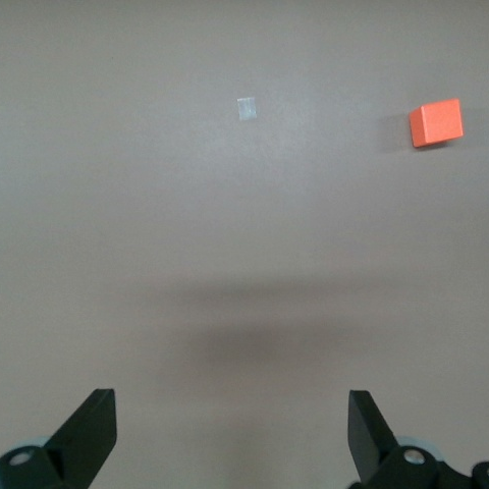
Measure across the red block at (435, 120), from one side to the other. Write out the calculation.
True span ≈ 5.0 cm
Edges: (432, 103), (440, 141)
Span in the image = √((440 - 432)² + (141 - 103)²) = 39 px
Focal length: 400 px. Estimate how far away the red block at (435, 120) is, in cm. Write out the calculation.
Depth = focal length × true span / span in the image = 400 × 5.0 / 39 = 51.3 cm
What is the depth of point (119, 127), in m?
0.567
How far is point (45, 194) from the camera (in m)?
0.585
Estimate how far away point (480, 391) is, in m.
0.608
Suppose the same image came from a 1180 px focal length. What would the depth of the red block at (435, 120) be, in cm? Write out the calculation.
Depth = focal length × true span / span in the image = 1180 × 5.0 / 39 = 151.3 cm
